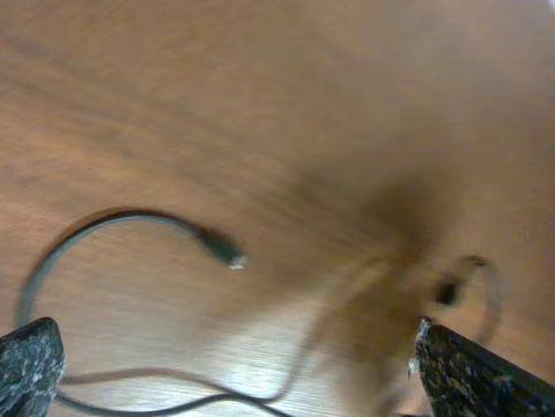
What distance is the surface at (480,191) from the camera at? A rough figure will do.
Answer: 20 inches.
What distance is the surface at (457,247) from the camera at? A rough figure will do.
Answer: 19 inches.
What distance is the surface at (79,154) from the camera at? A rough figure will do.
Answer: 10 inches.
